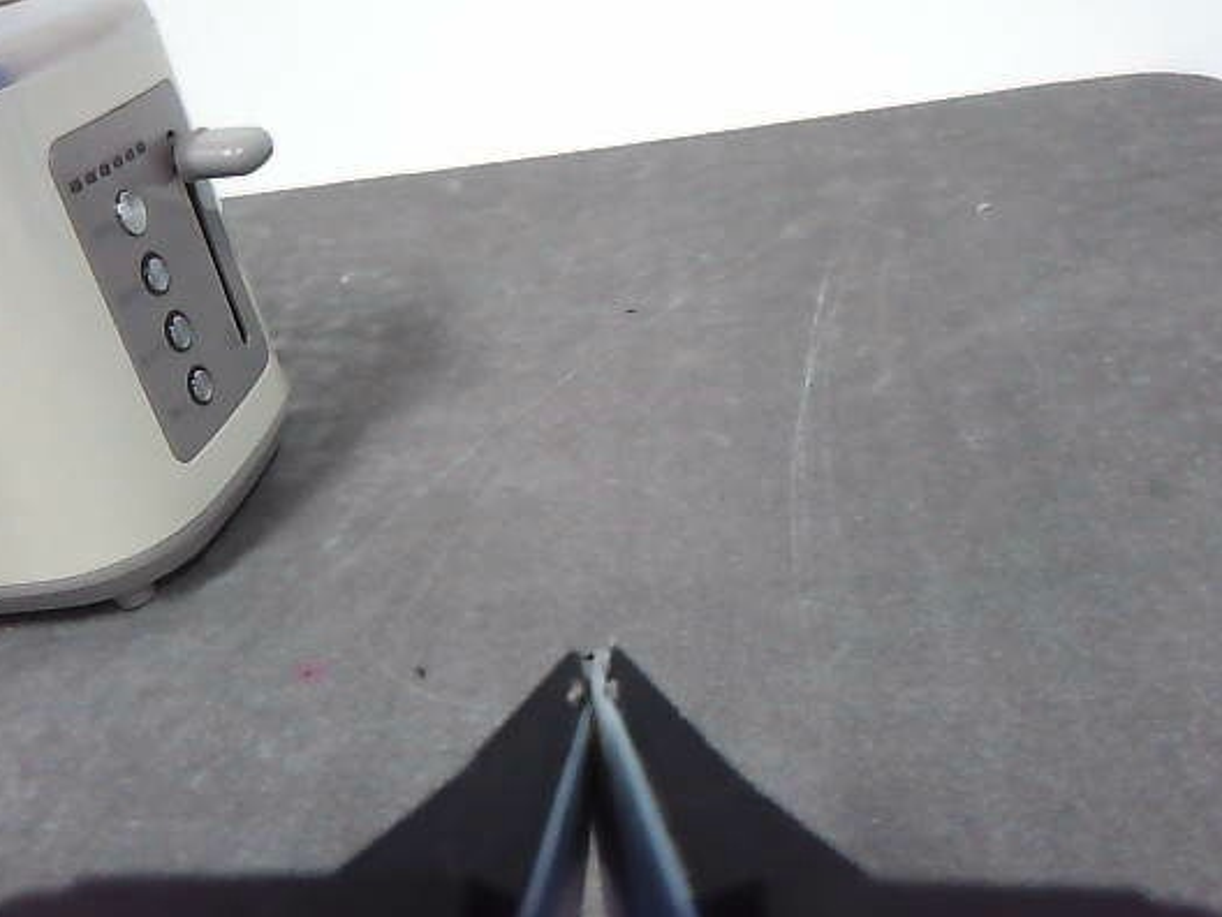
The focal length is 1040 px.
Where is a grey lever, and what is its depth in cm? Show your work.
Position in the image: (214, 153)
Opposite edges: (177, 158), (271, 145)
Apparent size = √((271 − 177)² + (158 − 145)²) = 95 px
Physical size ≈ 3.1 cm
Depth = focal length × physical size ÷ apparent size = 1040 × 3.1 ÷ 95 = 33.9 cm
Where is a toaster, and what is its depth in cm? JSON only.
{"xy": [63, 387], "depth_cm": 31.7}
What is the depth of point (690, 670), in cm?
30.1
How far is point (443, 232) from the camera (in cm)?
65.4
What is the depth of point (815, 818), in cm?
25.4
